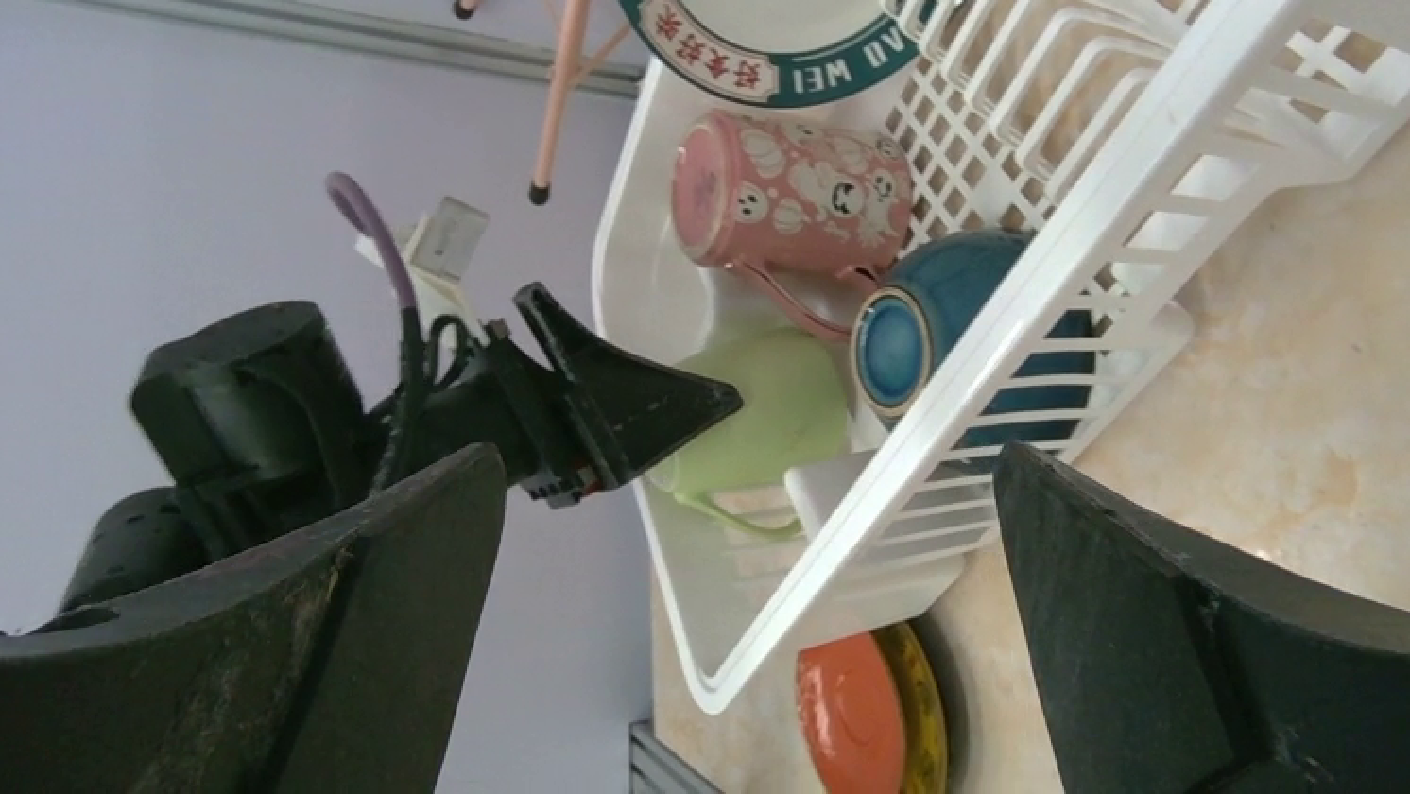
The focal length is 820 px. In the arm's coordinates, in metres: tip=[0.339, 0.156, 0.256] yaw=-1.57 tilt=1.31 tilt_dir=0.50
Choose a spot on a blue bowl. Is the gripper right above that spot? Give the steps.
Blue bowl: pixel (919, 312)
Going straight down, the gripper lands at: (1393, 459)
Offset right in the picture ≈ -0.146 m
Offset up in the picture ≈ 0.064 m
Picture right, in the arm's axes = (cos(yaw), sin(yaw)) = (cos(-1.57), sin(-1.57)) = (0.001, -1.000)
Picture up, in the arm's axes = (-sin(yaw), cos(yaw)) = (1.000, 0.001)
Move = offset right * picture right + offset up * picture up = -0.146 * (0.001, -1.000) + 0.064 * (1.000, 0.001) = (0.064, 0.146) m
Target = tip + move = (0.339, 0.156) + (0.064, 0.146) = (0.403, 0.302) m
Distance to move = sqrt(0.064^2 + 0.146^2) = 0.159 m
Lined up (within 0.02 m)? 0.159 >= 0.02, so no
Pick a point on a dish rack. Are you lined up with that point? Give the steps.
Dish rack: pixel (1191, 38)
Going straight down, the gripper lands at: (1393, 459)
Offset right in the picture ≈ 0.032 m (measured in the arm's xy plane; from this camera angle, the point appears left of the landing spot)
Offset up in the picture ≈ 0.092 m
Picture right, in the arm's axes = (cos(yaw), sin(yaw)) = (cos(-1.57), sin(-1.57)) = (0.001, -1.000)
Picture up, in the arm's axes = (-sin(yaw), cos(yaw)) = (1.000, 0.001)
Move = offset right * picture right + offset up * picture up = 0.032 * (0.001, -1.000) + 0.092 * (1.000, 0.001) = (0.092, -0.032) m
Target = tip + move = (0.339, 0.156) + (0.092, -0.032) = (0.431, 0.124) m
Distance to move = sqrt(0.092^2 + (-0.032)^2) = 0.097 m
Lined up (within 0.02 m)? 0.097 >= 0.02, so no
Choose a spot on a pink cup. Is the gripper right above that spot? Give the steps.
Pink cup: pixel (790, 189)
Going straight down, the gripper lands at: (1393, 459)
Offset right in the picture ≈ -0.223 m
Offset up in the picture ≈ 0.140 m
Picture right, in the arm's axes = (cos(yaw), sin(yaw)) = (cos(-1.57), sin(-1.57)) = (0.001, -1.000)
Picture up, in the arm's axes = (-sin(yaw), cos(yaw)) = (1.000, 0.001)
Move = offset right * picture right + offset up * picture up = -0.223 * (0.001, -1.000) + 0.140 * (1.000, 0.001) = (0.140, 0.223) m
Target = tip + move = (0.339, 0.156) + (0.140, 0.223) = (0.479, 0.379) m
Distance to move = sqrt(0.140^2 + 0.223^2) = 0.263 m
Lined up (within 0.02 m)? 0.263 >= 0.02, so no
